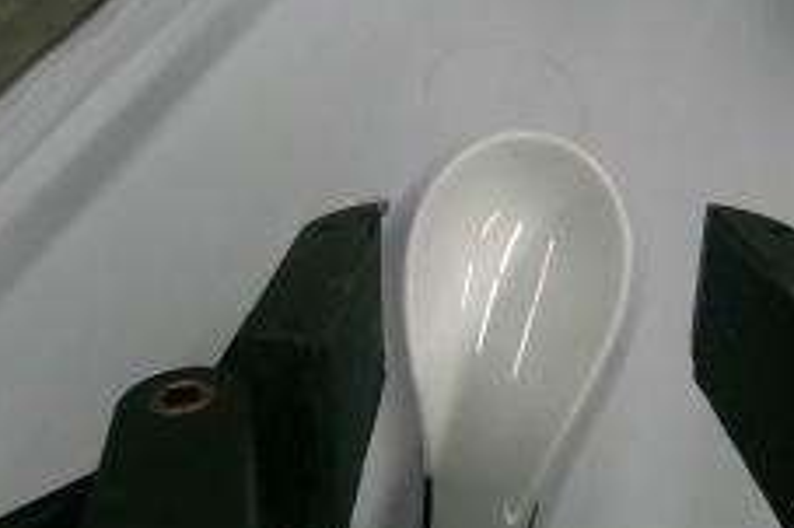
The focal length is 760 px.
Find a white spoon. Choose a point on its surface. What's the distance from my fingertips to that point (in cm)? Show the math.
Where the fingertips would meet: pixel (540, 267), depth ≈ 11.4 cm
White spoon: pixel (522, 284), depth ≈ 15.9 cm
Forward = object depth − fingertip depth = 15.9 − 11.4 = 4.5 cm
Right of the fingertips ≈ 0.0 cm
Down from the fingertips ≈ 0.7 cm
Straight-line distance = √(forward² + right² + down²) = √(4.5² + 0.0² + 0.7²) = 4.6 cm
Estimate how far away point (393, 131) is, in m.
0.174
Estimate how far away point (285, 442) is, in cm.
7.2
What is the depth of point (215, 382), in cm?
7.0
